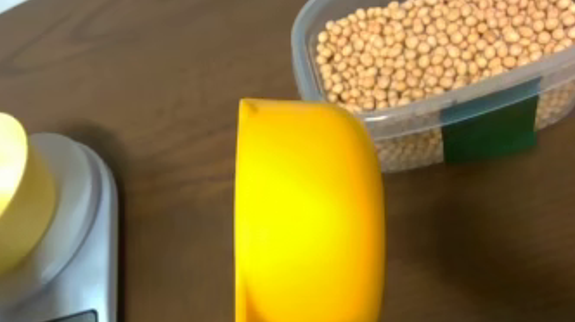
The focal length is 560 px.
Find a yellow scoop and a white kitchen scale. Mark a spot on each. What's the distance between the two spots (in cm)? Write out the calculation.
Yellow scoop: pixel (310, 210), depth ≈ 10.4 cm
White kitchen scale: pixel (30, 319), depth ≈ 36.5 cm
Difference in the image plane ≈ 15.7 cm
Depth difference = 36.5 − 10.4 = 26.1 cm
Straight-line distance = √(difference in the image plane² + depth difference²) = √(15.7² + 26.1²) = 30.5 cm
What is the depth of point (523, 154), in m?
0.313
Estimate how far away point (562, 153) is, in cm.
30.5
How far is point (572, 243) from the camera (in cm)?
28.0
